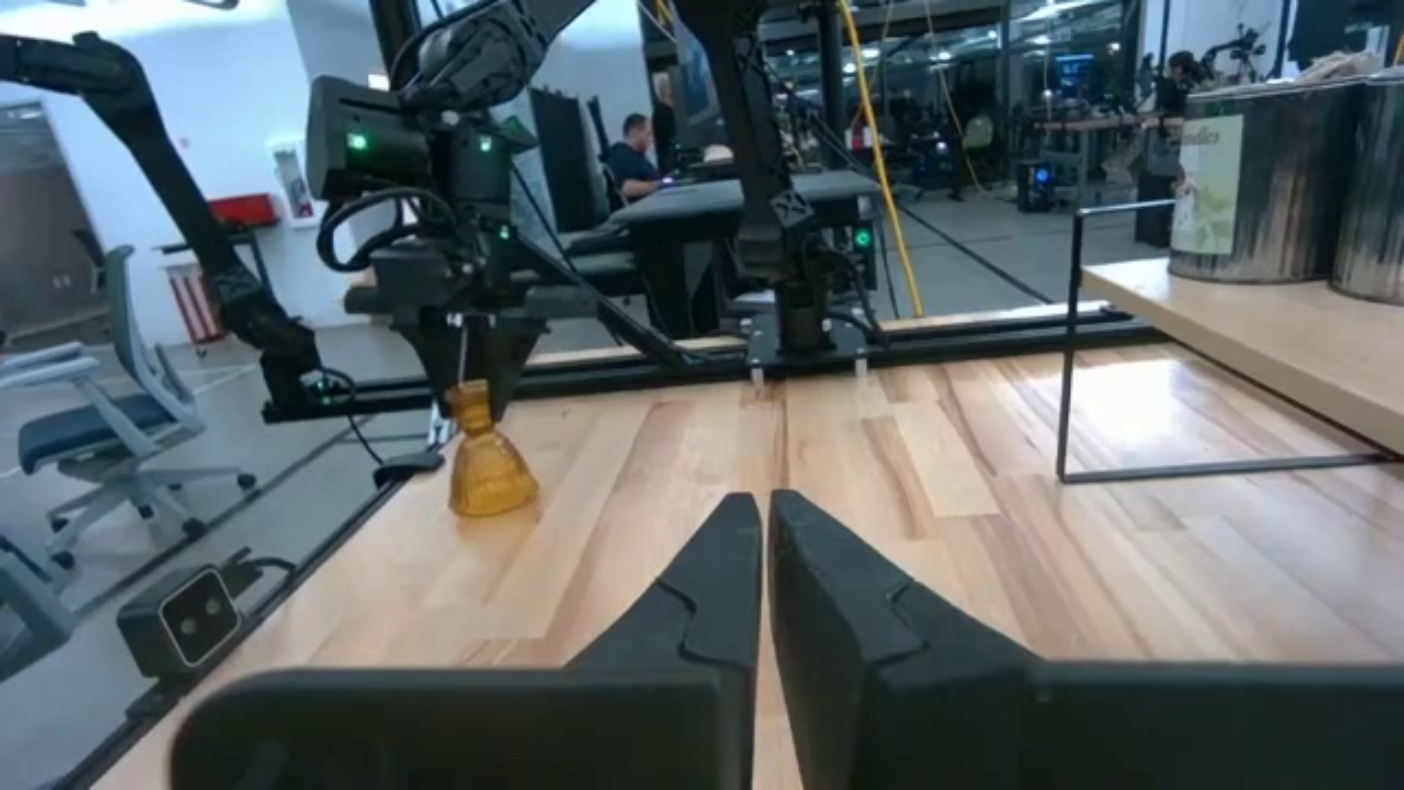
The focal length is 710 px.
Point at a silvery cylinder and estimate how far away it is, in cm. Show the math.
Position in the image: (1269, 132)
Edges: (1252, 281), (1276, 87)
Size in pixels = sqrt((1276 - 1252)**2 + (281 - 87)**2) = 195 px
Actual size ~ 8.9 cm
Distance from the camera = focal length * actual size / size in pixels = 710 * 8.9 / 195 = 32.4 cm
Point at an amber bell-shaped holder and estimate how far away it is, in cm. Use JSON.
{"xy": [494, 486], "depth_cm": 54.4}
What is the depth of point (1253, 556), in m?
0.38
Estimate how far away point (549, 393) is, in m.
0.80
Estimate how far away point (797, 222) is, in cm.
69.4
